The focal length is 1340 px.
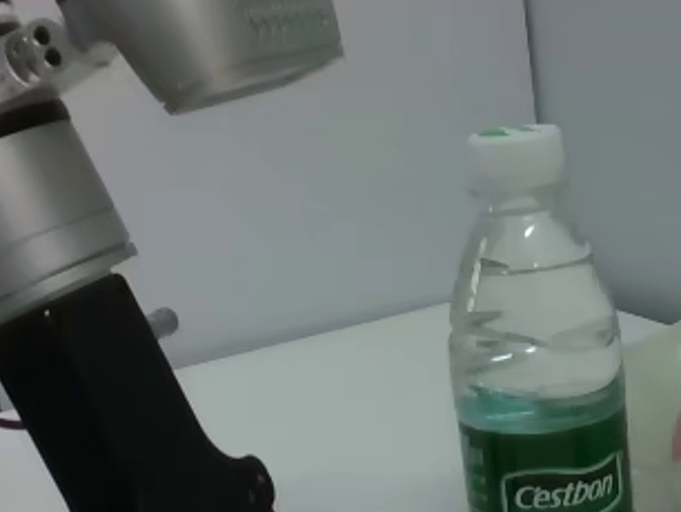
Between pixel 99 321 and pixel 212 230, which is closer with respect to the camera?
pixel 99 321

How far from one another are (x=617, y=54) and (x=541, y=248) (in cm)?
44.6

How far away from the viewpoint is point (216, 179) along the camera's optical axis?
88.9 centimetres

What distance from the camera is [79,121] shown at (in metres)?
0.854

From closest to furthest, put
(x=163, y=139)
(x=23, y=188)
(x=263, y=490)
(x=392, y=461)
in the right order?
(x=23, y=188)
(x=263, y=490)
(x=392, y=461)
(x=163, y=139)

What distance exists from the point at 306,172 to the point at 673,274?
0.824 ft

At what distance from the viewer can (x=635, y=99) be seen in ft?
2.773

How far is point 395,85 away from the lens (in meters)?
0.919

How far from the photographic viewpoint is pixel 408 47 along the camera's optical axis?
0.918 meters

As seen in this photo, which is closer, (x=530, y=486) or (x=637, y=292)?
(x=530, y=486)

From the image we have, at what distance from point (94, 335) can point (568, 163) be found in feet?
1.990

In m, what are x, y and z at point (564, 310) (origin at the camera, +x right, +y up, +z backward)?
(0.073, -0.018, -0.437)

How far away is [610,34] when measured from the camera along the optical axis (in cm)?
85.5

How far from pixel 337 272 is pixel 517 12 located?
8.59 inches

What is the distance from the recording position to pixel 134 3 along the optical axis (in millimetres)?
345

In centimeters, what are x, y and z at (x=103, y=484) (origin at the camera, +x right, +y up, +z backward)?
(-6.7, -6.4, -38.2)

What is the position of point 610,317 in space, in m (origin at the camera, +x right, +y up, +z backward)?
(0.091, -0.020, -0.448)

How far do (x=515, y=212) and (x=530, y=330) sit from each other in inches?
1.53

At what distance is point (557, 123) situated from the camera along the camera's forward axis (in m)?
0.940

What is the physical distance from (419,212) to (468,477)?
1.617 ft

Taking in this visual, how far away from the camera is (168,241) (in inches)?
34.88

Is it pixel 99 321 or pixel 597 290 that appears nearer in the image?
pixel 99 321

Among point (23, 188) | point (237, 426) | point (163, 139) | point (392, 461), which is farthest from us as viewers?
point (163, 139)
